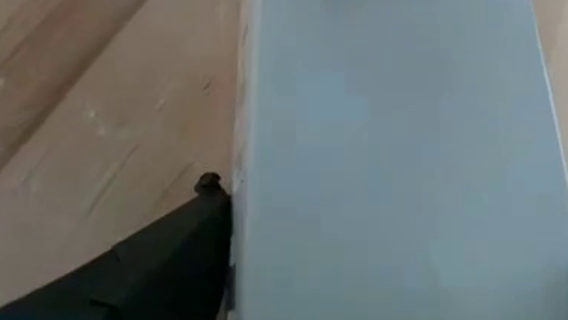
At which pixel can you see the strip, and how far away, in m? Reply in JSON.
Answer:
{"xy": [395, 156], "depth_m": 0.075}

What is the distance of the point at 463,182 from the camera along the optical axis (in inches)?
2.91

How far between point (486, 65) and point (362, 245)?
0.129 feet

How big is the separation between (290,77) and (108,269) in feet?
0.130

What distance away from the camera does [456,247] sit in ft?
0.230

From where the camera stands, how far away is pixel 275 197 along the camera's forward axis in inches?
2.88

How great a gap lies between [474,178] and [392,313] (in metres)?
0.025

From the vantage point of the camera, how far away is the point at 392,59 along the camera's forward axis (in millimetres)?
82

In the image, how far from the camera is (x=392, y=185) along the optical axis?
7.4 cm

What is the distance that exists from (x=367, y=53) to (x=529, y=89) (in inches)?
1.14

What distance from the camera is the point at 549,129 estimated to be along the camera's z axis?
7.8 centimetres

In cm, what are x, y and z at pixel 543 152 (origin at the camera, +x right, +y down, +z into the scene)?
(4.3, -0.1, 7.7)

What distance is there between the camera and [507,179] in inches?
2.94

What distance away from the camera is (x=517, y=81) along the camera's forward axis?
0.081 m

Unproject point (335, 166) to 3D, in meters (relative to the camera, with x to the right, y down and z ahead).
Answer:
(0.008, 0.001, 0.075)
